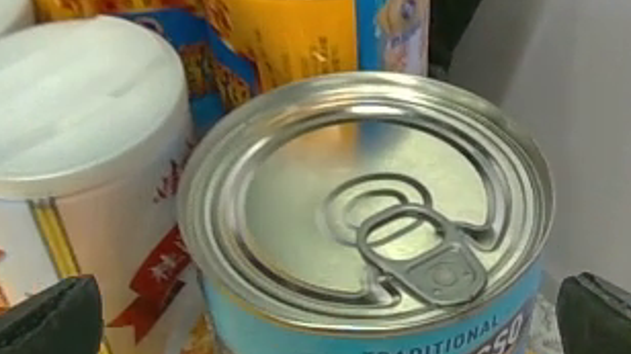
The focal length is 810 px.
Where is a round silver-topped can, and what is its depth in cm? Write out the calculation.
Position in the image: (365, 209)
Opposite edges: (222, 351), (541, 267)
Span in the image = sqrt((541 - 222)**2 + (351 - 267)**2) = 330 px
Real span ~ 7.3 cm
Distance from the camera = focal length * real span / span in the image = 810 * 7.3 / 330 = 17.9 cm
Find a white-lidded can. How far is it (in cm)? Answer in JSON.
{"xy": [56, 129], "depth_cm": 19.0}
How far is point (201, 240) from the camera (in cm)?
17.5
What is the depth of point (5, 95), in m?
0.198
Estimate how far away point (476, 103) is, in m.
0.205
